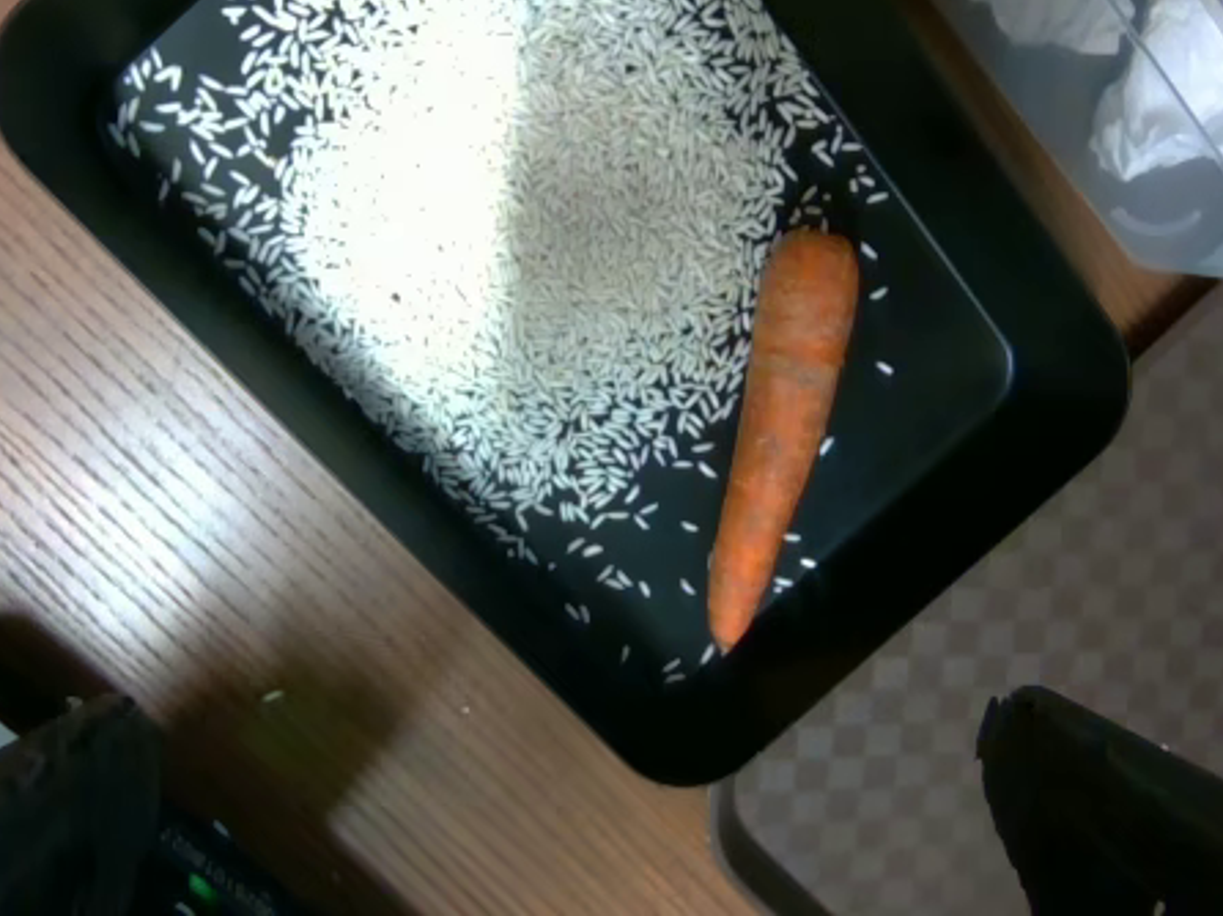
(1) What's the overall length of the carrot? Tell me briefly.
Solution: It measures roughly 12.8 centimeters.
